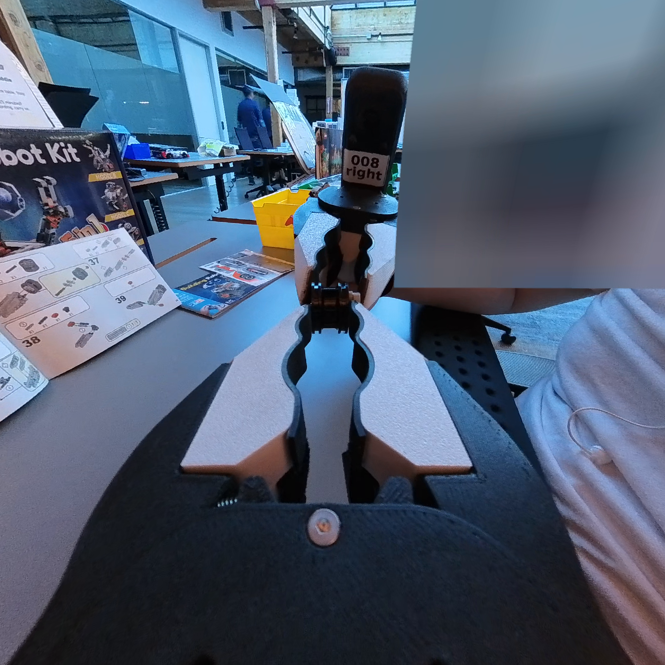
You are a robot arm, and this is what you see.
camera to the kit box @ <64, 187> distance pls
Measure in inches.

Approximately 12.5 in.

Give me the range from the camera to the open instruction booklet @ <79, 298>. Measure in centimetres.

Maybe 32.4 cm.

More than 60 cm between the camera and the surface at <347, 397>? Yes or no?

no

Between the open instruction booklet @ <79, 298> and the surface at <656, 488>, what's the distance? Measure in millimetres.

Straight line: 530 mm.

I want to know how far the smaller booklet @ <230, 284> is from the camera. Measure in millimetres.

It's 503 mm away.

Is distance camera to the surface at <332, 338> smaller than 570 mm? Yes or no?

yes

